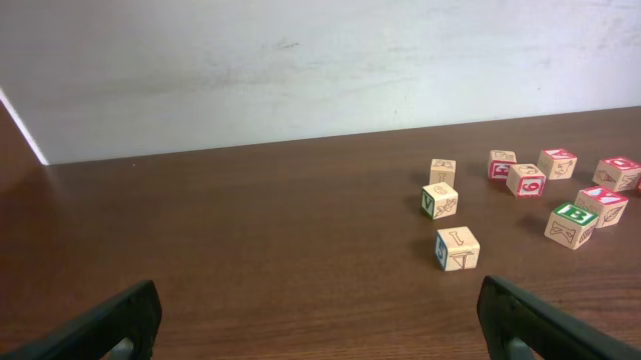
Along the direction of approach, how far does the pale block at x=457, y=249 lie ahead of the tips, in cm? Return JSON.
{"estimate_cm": 17.9}
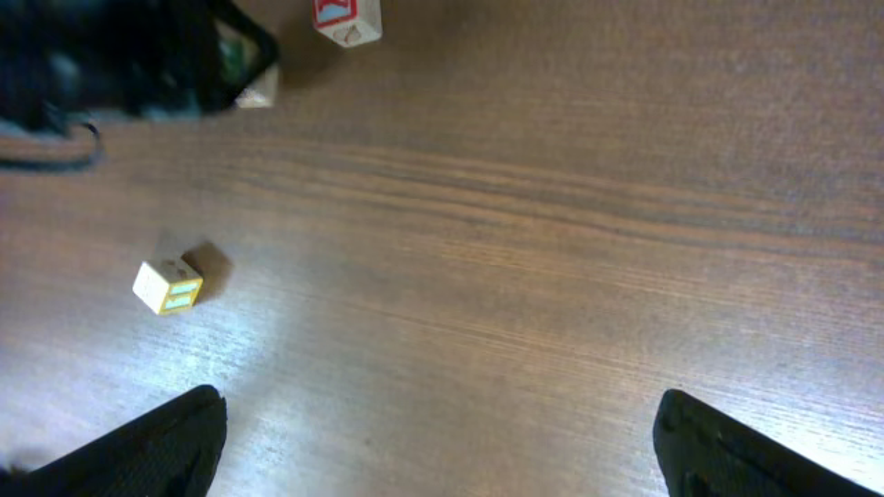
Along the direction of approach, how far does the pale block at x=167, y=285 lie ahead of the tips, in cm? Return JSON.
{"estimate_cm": 21.1}
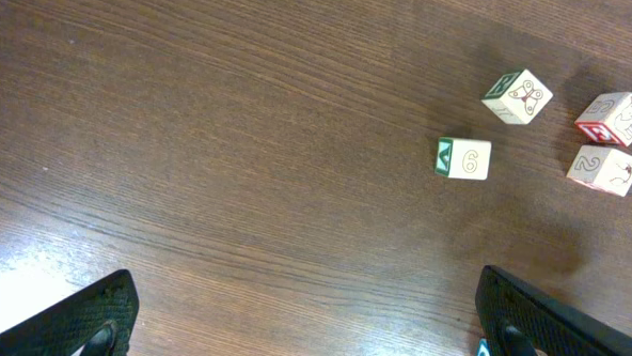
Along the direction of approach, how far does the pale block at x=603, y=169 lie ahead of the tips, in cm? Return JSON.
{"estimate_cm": 17.3}
